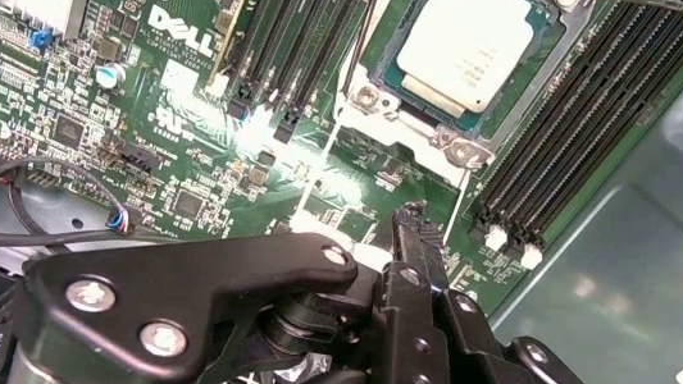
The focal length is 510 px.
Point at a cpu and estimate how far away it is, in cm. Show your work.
Location: (469, 40)
Endpoints: (423, 9), (515, 65)
Span in the image = sqrt((515 - 423)^2 + (65 - 9)^2) = 108 px
Real span ≈ 4.2 cm
Distance = focal length * real span / span in the image = 510 * 4.2 / 108 = 19.8 cm
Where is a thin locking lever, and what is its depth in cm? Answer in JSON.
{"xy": [660, 1], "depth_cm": 15.1}
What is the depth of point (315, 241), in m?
0.120
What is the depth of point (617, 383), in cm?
17.9
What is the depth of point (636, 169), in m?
0.219
